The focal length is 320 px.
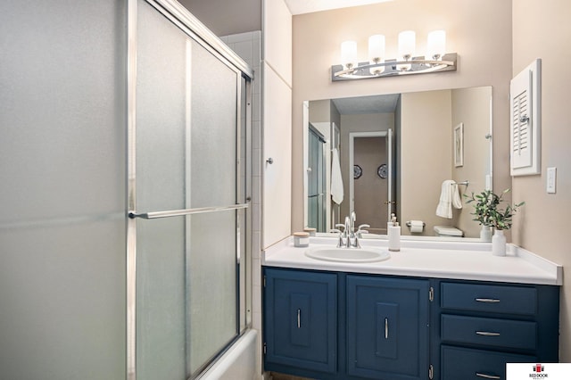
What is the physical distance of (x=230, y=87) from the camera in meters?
1.76

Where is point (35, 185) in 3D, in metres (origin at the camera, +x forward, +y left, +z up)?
(0.78, 0.60, 0.01)

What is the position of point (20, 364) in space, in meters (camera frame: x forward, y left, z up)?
(0.75, 0.61, -0.40)

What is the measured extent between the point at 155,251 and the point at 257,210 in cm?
84

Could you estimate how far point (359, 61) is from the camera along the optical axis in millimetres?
2404

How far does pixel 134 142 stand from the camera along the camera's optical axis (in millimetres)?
1064

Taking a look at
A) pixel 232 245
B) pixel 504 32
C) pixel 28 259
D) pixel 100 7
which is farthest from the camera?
pixel 504 32

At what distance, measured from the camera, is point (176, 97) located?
1306mm

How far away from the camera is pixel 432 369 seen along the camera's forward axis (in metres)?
1.68

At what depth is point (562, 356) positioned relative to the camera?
150 cm

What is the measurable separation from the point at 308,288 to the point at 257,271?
1.06ft

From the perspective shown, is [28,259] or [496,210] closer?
[28,259]

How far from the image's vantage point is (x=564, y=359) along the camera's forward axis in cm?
148

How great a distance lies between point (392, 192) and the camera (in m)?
2.38

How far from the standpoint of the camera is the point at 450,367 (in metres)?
1.65

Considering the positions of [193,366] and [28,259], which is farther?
[193,366]

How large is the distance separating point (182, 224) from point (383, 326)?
119 cm

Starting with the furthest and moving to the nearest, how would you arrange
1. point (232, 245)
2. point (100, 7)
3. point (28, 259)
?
point (232, 245)
point (100, 7)
point (28, 259)

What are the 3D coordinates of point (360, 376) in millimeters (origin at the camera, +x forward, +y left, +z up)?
(1789, -416, -1030)

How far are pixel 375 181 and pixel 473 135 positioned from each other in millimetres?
709

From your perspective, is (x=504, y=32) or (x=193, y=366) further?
(x=504, y=32)

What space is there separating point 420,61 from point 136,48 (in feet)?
6.08

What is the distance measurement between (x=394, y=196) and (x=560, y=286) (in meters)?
1.07
